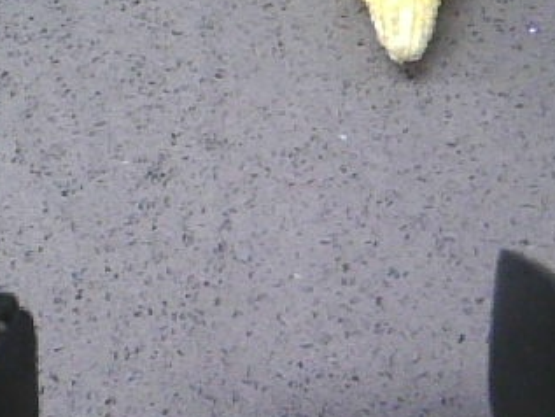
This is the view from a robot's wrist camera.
> Does the spot at pixel <543, 158> lie beyond 20 inches of the camera? True or false?
false
> What is the true 3D distance from the spot at pixel <543, 158> to the spot at pixel <342, 356>? Write numbers in words.
four inches
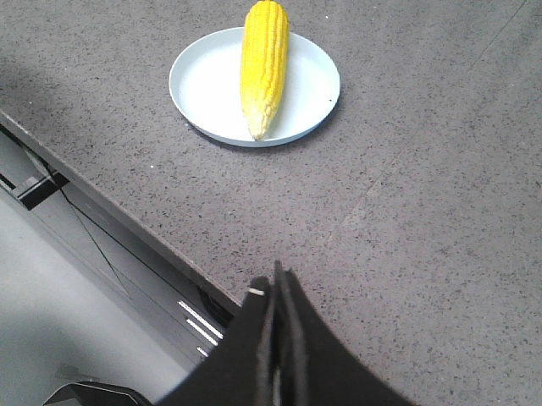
> Does the spot at pixel <378, 89> lie beyond 40 inches of the camera? True or false?
false
> What is the true 3D distance from the spot at pixel <535, 151> to the spot at pixel <96, 188>? Write numbers in words.
seventeen inches
